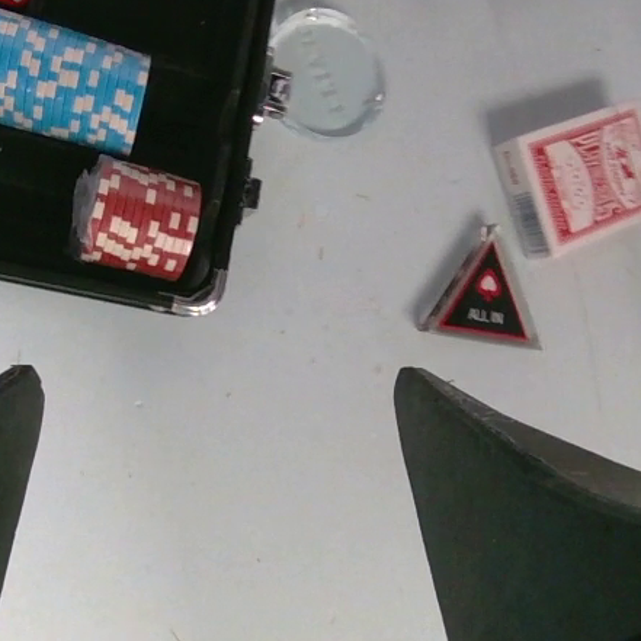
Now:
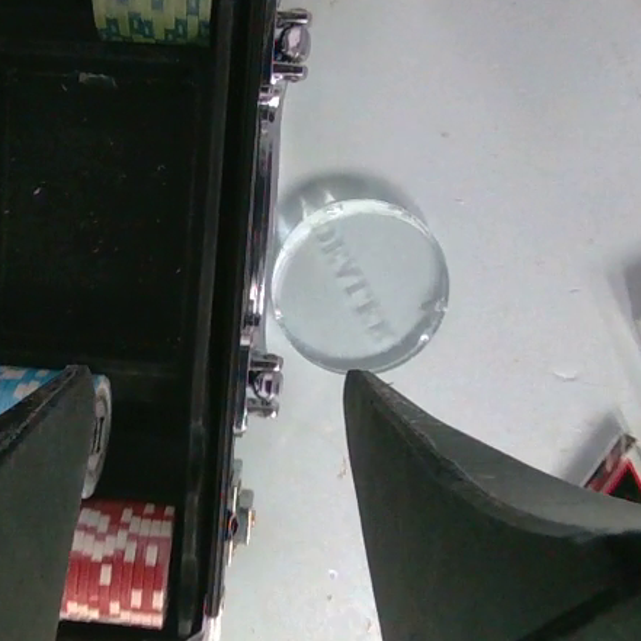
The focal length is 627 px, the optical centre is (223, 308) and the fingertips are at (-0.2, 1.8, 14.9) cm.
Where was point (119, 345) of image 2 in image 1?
[165, 44]
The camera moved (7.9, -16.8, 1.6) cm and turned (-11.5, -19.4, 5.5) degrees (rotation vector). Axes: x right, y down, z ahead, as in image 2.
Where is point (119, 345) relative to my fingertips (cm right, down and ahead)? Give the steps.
In image 1: (165, 44)
Lens distortion: small
Corrected for the turn = (165, 44) rotated by (11.5, 19.4, -5.5) degrees = (351, -132)
Parallax in y = -132 - 345 = -477 px
Pixels from centre = -132 - 308 = -440 px
Depth = (focal length · move down - pixels from centre · move ahead) / parallax = (627 · (-16.8) - (-440) · 1.6) / (-477) = (-10533.6 - (-704)) / (-477) = -9829.6 / (-477) = 20.6 cm
Right of the camera = (x - centre x) · depth / focal length = (119 - 223) · 20.6 / 627 = -3.4 cm
Down from the camera = (y - centre y) · depth / focal length = (345 - 308) · 20.6 / 627 = 1.2 cm
Offset = (right, down, depth) - fingertips = (-3.4, 1.2, 20.6) - (-0.2, 1.8, 14.9) = (-3.2, -0.6, 5.7) cm
Between the fingers? no
